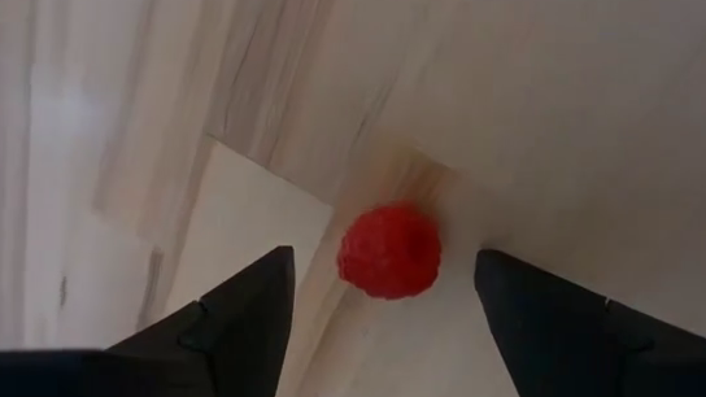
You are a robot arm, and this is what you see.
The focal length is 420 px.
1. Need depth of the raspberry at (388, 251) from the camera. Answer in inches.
about 3.8 in
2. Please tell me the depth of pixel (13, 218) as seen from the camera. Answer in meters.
about 0.168 m
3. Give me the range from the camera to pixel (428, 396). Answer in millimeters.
about 128 mm
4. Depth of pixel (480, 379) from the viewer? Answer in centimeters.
about 12.0 cm
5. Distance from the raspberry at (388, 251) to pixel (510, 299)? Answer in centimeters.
about 2.8 cm
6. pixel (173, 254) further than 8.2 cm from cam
yes
